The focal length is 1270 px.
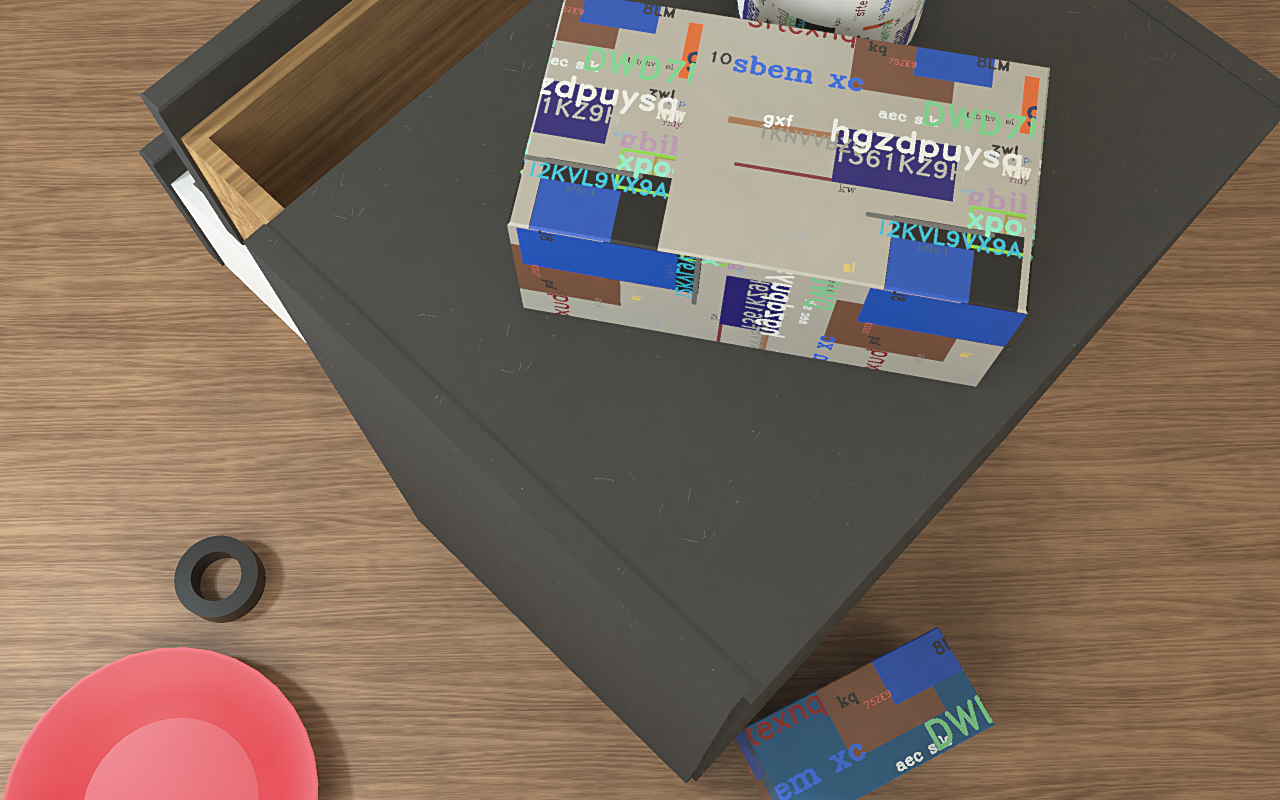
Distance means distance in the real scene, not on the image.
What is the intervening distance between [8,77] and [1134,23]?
81.6 centimetres

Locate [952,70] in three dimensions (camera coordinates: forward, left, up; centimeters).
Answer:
(41.7, -10.2, 10.8)

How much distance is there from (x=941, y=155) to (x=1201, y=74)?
0.16 metres

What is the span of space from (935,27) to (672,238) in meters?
0.18

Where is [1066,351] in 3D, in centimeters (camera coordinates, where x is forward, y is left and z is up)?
(45.2, -15.1, 1.7)

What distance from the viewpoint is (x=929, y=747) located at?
71.2cm

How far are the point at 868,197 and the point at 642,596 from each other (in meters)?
0.15

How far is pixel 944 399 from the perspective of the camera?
0.45 meters

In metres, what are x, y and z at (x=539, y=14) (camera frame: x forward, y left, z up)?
(0.501, 0.040, 0.152)

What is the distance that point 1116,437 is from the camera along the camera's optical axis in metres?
0.86

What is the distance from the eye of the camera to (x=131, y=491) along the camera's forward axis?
33.34 inches

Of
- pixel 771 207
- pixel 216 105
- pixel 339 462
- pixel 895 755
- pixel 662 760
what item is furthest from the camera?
pixel 339 462

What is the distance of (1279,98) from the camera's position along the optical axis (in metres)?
0.49

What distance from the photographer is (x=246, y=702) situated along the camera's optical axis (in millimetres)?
786

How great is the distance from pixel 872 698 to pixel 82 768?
18.89 inches

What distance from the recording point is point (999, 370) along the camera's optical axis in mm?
450

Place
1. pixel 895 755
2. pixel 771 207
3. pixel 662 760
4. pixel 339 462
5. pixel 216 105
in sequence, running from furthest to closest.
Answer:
pixel 339 462 → pixel 662 760 → pixel 895 755 → pixel 216 105 → pixel 771 207

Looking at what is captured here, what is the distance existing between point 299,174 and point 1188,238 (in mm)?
640

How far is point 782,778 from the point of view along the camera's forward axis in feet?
2.32

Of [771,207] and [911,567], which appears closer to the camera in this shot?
[771,207]

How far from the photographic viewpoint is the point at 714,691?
410mm

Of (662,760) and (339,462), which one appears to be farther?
(339,462)

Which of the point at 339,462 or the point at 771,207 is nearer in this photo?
the point at 771,207
